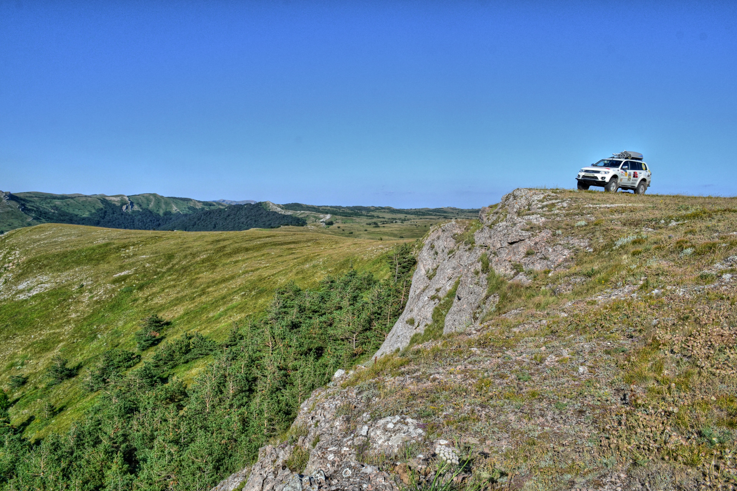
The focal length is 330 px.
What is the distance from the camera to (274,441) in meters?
14.5

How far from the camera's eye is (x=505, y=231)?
28422 millimetres

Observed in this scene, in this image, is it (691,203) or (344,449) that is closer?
(344,449)

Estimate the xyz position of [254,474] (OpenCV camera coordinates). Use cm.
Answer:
(-417, 839, 1198)

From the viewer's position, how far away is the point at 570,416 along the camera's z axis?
946cm

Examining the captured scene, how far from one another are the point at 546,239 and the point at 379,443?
21221 millimetres

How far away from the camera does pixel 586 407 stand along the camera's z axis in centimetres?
967

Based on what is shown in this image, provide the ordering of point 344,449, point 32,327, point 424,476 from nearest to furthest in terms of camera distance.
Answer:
point 424,476 → point 344,449 → point 32,327

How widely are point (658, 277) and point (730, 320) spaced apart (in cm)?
526

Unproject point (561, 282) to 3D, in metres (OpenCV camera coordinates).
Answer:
(11.67, 2.22, 19.83)

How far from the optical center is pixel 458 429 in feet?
32.5

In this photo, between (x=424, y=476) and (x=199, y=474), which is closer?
(x=424, y=476)

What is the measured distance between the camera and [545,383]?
11.3 meters

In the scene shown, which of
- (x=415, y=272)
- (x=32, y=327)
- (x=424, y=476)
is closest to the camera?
(x=424, y=476)

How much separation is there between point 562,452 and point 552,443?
15.1 inches

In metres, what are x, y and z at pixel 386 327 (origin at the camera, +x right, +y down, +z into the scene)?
(2.31, 10.56, 42.31)

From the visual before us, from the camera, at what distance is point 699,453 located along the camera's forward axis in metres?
6.94

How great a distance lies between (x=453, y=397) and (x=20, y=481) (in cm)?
3895

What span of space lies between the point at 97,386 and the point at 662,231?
226ft

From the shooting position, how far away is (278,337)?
42.8 meters

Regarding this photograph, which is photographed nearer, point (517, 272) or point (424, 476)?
point (424, 476)

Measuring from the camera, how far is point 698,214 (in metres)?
23.0

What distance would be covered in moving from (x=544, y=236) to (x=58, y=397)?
71460mm
